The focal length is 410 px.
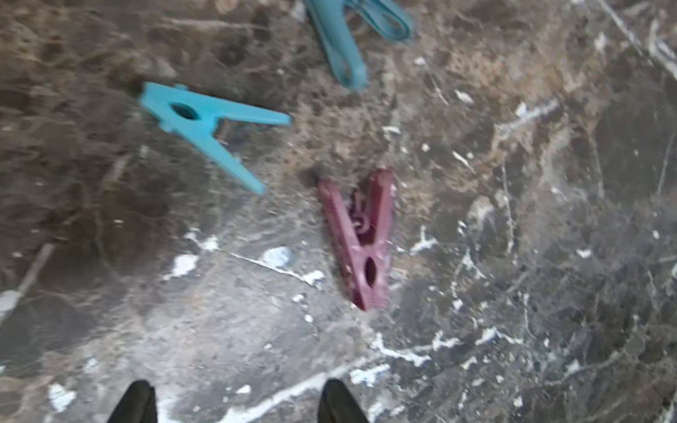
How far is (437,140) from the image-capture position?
0.670 feet

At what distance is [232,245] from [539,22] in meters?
0.18

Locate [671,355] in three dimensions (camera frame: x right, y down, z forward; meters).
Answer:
(0.193, 0.079, 0.315)

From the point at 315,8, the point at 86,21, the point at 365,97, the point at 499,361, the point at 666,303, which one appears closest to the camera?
the point at 86,21

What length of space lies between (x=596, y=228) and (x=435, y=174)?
0.11m

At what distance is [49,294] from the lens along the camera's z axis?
5.06 inches

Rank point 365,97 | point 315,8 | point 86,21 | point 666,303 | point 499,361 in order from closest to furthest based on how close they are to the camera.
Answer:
point 86,21
point 315,8
point 365,97
point 499,361
point 666,303

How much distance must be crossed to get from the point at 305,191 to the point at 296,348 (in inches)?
2.50

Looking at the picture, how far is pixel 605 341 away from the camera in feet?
0.93

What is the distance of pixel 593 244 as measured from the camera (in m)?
0.27

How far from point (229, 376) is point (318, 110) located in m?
0.11

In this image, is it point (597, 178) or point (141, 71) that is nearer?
point (141, 71)

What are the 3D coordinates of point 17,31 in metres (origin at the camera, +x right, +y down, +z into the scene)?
(-0.106, -0.056, 0.111)

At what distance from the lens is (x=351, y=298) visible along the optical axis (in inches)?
7.54

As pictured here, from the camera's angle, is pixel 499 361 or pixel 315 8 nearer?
pixel 315 8

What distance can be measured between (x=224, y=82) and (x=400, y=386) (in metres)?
0.15

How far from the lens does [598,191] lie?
0.862ft

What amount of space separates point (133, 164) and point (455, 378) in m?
0.18

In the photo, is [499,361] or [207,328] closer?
[207,328]

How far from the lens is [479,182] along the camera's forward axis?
0.722 feet

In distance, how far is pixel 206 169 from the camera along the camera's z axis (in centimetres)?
15.1

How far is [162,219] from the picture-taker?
0.14m

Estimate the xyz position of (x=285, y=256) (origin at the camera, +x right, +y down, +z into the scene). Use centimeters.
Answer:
(-2.3, 1.7, 17.4)
